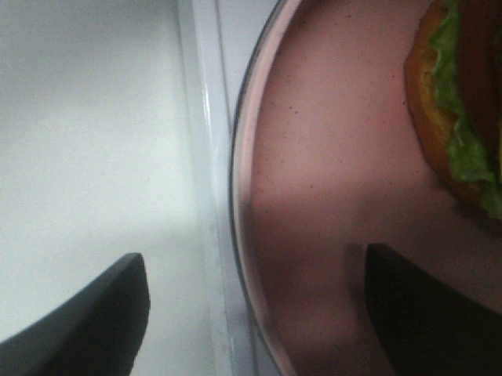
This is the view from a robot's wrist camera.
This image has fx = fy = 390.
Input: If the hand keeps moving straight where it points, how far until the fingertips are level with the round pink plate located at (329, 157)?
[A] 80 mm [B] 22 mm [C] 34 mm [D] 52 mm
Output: C
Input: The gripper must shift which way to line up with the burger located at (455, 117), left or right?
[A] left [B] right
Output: B
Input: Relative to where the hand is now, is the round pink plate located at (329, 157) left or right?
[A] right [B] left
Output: A
